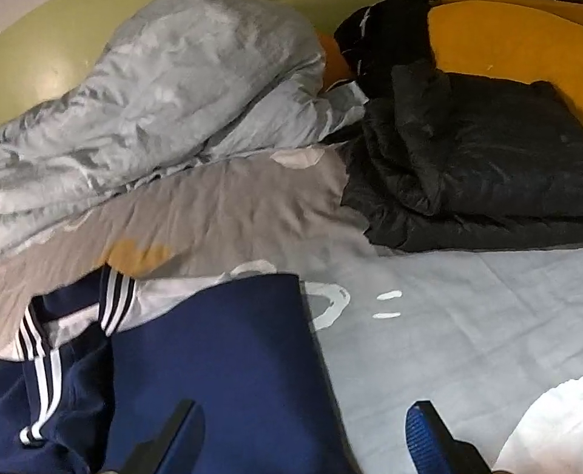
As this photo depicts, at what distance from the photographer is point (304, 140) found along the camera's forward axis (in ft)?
2.030

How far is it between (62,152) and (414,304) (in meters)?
0.731

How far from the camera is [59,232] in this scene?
2.066 ft

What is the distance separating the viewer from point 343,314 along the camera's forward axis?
283mm

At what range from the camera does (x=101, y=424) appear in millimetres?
233

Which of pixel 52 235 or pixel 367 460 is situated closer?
pixel 367 460

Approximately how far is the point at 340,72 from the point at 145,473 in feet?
2.698

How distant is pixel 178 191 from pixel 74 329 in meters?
0.307

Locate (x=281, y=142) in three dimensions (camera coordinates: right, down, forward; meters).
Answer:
(-0.018, -0.164, 0.630)

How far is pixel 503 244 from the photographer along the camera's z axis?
0.290 m

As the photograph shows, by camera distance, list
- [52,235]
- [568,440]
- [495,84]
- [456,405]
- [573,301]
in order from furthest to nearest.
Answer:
1. [52,235]
2. [495,84]
3. [573,301]
4. [456,405]
5. [568,440]

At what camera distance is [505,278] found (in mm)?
267

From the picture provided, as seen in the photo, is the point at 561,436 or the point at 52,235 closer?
the point at 561,436

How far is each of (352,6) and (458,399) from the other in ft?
3.512

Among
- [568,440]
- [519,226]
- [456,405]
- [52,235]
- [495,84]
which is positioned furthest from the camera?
[52,235]

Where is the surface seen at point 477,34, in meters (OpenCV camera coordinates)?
(0.316, -0.378, 0.531)

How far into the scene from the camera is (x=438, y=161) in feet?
0.932

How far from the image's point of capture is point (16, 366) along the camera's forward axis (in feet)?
0.961

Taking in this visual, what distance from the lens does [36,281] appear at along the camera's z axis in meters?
0.517

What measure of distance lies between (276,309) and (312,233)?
5.28 inches

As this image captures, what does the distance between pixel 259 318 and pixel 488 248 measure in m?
0.206

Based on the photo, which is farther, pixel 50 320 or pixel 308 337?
pixel 50 320

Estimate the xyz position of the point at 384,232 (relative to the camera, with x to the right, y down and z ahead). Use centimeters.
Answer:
(7.9, -0.5, 31.1)
